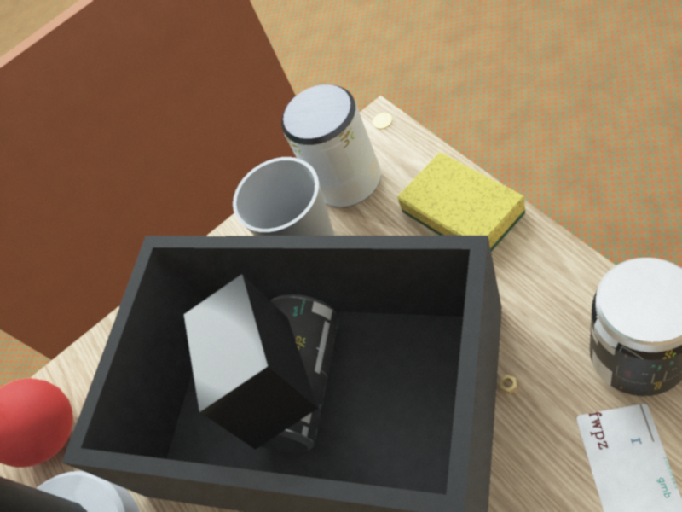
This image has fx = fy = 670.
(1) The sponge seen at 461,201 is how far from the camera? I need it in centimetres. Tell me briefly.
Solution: Looks like 63.3 cm.
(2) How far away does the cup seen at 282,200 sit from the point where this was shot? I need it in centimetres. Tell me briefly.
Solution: I'd say 66.6 cm.
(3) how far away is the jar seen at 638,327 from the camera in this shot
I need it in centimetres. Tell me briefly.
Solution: It's roughly 45.2 cm from the lens.
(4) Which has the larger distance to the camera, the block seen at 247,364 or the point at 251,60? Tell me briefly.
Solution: The point at 251,60 is the farther one.
